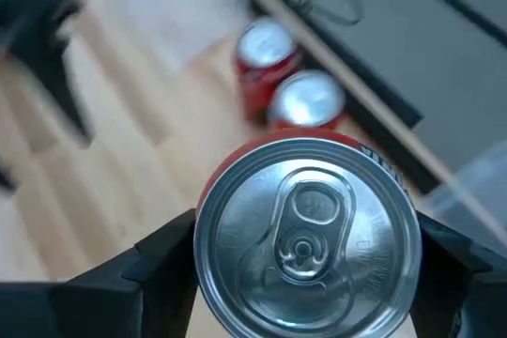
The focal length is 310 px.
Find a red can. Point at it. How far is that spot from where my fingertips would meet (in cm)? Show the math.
Where the fingertips would meet: pixel (286, 224), depth ≈ 10.9 cm
Red can: pixel (307, 103), depth ≈ 26.5 cm
Ahead = object depth - fingertip depth = 26.5 - 10.9 = 15.6 cm
Right of the fingertips ≈ 3.4 cm
Down from the fingertips ≈ -7.8 cm
Distance = sqrt(ahead^2 + right^2 + down^2) = sqrt(15.6^2 + 3.4^2 + (-7.8)^2) = 17.8 cm
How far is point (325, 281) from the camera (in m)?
0.08
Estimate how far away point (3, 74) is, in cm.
44.4
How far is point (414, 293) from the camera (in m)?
0.07
